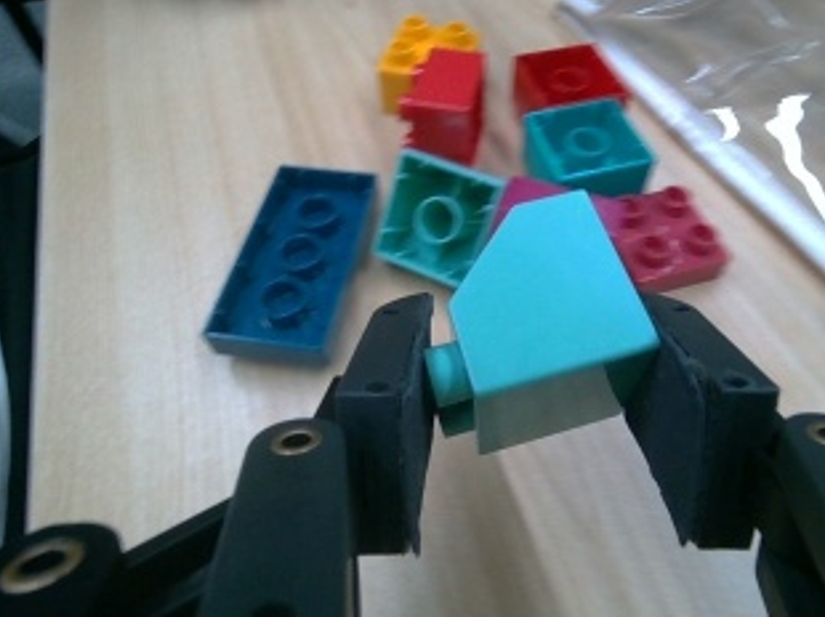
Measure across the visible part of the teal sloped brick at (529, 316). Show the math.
True size ≈ 3.5 cm
Edge pixels: (501, 225), (565, 428)
Size in pixels = √((565 − 501)² + (428 − 225)²) = 213 px
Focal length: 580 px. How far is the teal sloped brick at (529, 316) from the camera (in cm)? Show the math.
Depth = focal length × true size / size in pixels = 580 × 3.5 / 213 = 9.5 cm
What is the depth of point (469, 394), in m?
0.086
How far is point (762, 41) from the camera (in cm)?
25.3
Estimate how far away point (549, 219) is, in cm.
9.5
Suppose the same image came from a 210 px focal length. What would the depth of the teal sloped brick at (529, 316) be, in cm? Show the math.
Depth = focal length × true size / size in pixels = 210 × 3.5 / 213 = 3.5 cm
